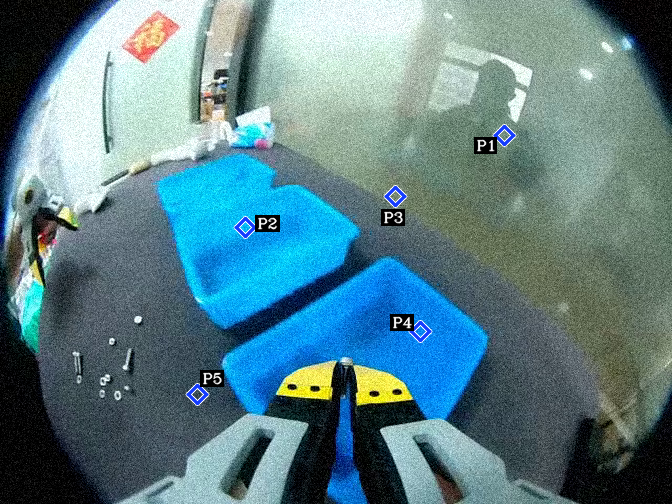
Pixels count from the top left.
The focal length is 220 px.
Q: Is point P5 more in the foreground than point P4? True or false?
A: true
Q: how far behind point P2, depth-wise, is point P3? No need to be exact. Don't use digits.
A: fifteen centimetres
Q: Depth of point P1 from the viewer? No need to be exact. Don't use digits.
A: twenty-two centimetres
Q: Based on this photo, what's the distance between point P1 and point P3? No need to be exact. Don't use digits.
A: twenty-three centimetres
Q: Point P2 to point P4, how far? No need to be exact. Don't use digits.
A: twenty-two centimetres
